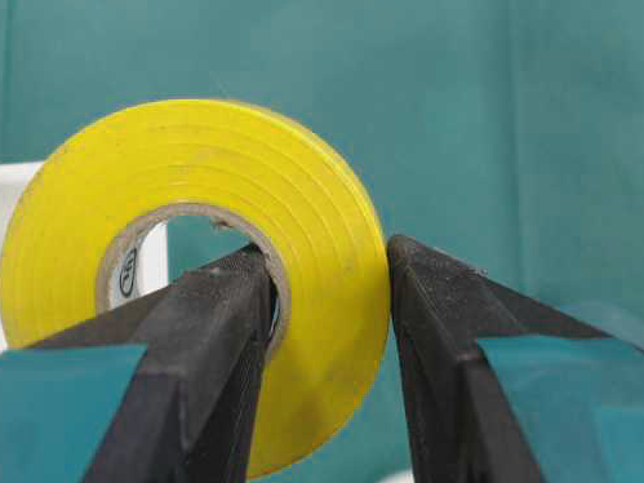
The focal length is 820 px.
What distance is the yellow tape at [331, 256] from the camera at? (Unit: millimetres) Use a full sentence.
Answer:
The estimated depth of the yellow tape at [331, 256] from the camera is 149 millimetres.
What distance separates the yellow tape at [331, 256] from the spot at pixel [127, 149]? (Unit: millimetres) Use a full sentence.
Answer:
Going straight from the yellow tape at [331, 256] to the spot at pixel [127, 149] covers 41 millimetres.
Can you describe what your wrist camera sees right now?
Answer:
A roll of yellow tape is close to the camera, with one dark gripper finger passing across its hole and the other by its outer edge. Both fingers have teal patches on them. Behind the roll is a teal, fabric-like surface, with a white object partly hidden at the left and a bit of something white at the bottom edge.
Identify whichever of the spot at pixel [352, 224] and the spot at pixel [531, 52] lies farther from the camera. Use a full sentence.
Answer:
Of the spot at pixel [352, 224] and the spot at pixel [531, 52], the camera is farther from the spot at pixel [531, 52].
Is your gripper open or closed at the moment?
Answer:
It's partly open, with the side of the tape roll between its fingers.
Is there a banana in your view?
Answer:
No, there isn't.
